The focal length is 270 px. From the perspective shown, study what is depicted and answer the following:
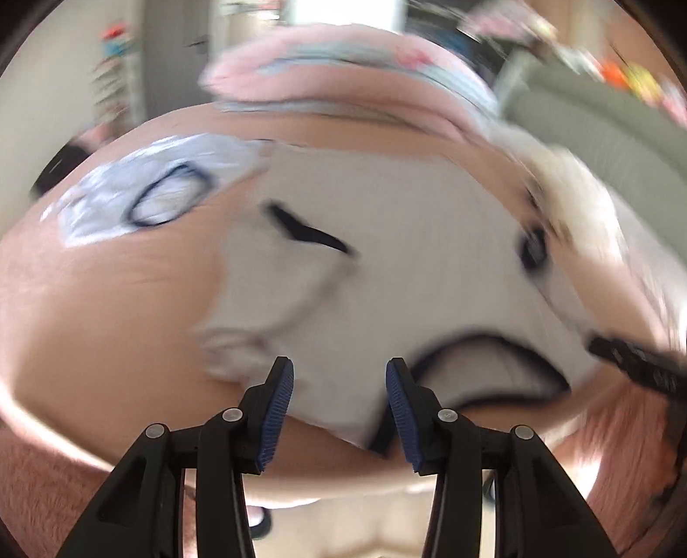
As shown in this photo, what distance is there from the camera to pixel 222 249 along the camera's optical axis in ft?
0.820

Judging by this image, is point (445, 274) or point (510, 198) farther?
point (510, 198)

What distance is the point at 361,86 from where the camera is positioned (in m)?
0.646

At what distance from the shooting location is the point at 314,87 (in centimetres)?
65.6

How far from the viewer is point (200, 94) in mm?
1799

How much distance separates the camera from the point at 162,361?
16.0 cm

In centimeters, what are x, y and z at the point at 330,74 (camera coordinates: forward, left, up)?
(62.5, 3.5, 60.3)

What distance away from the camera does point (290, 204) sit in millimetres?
318

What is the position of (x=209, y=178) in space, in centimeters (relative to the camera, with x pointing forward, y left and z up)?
(34.9, 19.9, 15.4)

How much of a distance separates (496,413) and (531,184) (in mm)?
599

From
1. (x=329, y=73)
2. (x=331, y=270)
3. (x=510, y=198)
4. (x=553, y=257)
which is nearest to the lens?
(x=331, y=270)

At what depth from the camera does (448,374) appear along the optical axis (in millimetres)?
172

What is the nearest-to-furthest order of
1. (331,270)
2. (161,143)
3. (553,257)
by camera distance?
(331,270), (553,257), (161,143)

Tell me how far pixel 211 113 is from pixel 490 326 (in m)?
1.074

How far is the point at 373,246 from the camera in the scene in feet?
0.868

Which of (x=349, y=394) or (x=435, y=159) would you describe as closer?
(x=349, y=394)

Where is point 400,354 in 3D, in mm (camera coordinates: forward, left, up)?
(179, -40, -52)

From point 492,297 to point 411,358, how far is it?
0.355ft

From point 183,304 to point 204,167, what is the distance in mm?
276

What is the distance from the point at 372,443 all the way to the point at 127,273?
276 millimetres

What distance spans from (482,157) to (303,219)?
0.555 metres

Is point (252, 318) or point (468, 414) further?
point (252, 318)

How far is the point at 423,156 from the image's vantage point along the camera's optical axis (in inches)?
19.60
